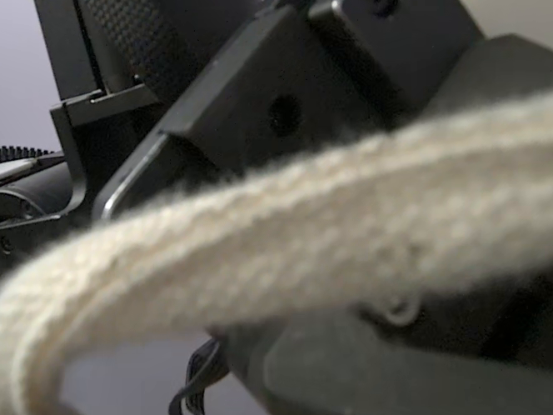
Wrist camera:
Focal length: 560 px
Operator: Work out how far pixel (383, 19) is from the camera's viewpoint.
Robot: 90 millimetres
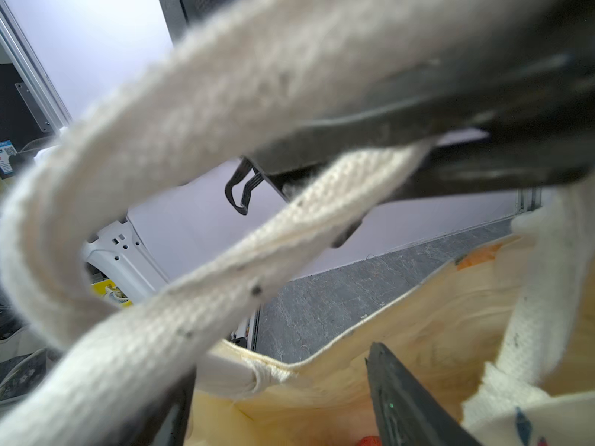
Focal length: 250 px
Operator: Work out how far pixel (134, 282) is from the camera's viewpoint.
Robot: 335 millimetres
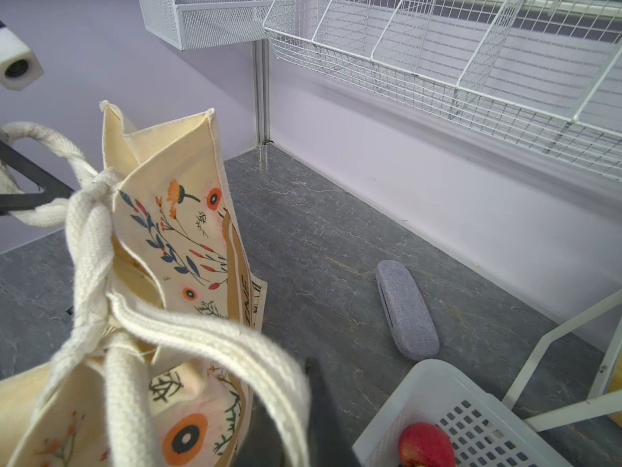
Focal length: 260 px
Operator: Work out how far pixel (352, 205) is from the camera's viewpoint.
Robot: 631 millimetres
